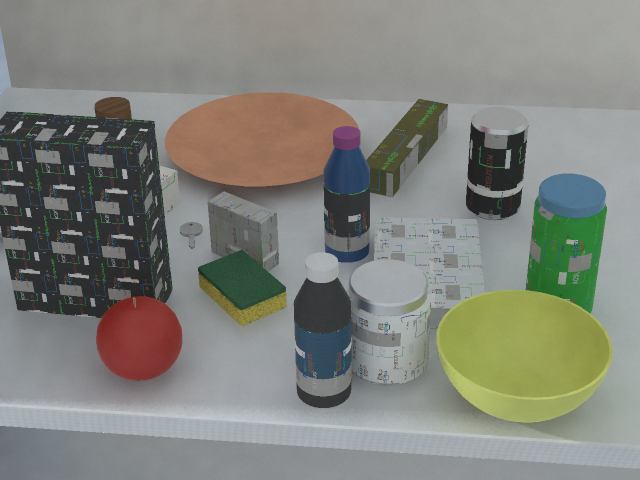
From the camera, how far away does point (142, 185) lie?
3.661ft

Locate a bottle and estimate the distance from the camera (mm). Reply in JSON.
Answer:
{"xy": [347, 198], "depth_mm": 1245}

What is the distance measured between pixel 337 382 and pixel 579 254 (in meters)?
0.277

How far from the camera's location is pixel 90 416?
1.098 metres

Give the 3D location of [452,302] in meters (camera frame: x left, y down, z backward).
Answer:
(-0.138, 0.065, -1.183)

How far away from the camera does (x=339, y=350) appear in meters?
1.058

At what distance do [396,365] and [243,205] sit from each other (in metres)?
0.282

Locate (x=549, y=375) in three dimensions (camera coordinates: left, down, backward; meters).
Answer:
(-0.225, 0.133, -1.117)

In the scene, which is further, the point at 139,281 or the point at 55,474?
the point at 55,474

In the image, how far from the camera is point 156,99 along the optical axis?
1643mm

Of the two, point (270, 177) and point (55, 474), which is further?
point (55, 474)

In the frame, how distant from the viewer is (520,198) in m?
1.363

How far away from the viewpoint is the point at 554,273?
1153 mm

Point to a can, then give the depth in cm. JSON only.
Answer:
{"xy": [496, 162], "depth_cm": 131.3}

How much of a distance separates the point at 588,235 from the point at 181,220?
1.636 feet

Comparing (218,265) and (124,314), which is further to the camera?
(218,265)

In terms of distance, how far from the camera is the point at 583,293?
116.8 cm

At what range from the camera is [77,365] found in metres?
1.150

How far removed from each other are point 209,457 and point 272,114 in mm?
672
